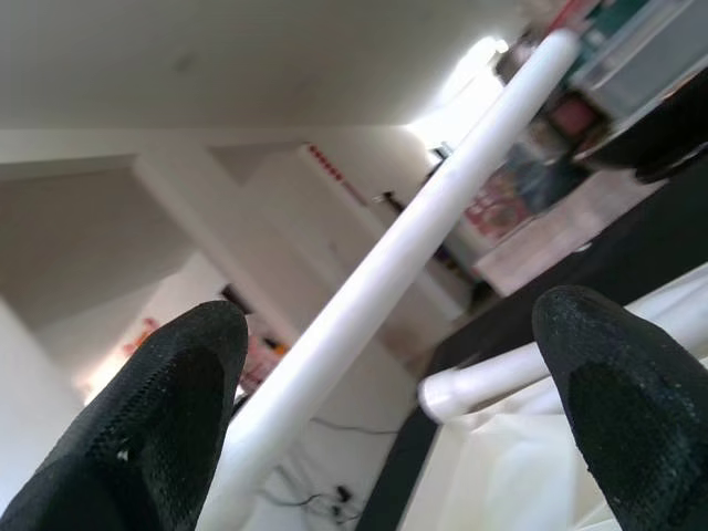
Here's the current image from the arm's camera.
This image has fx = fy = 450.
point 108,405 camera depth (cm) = 6.2
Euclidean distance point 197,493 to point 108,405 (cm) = 2.2
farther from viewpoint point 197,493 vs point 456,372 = point 456,372
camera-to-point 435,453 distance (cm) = 47.7
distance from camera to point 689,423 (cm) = 6.0
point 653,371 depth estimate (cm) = 6.6
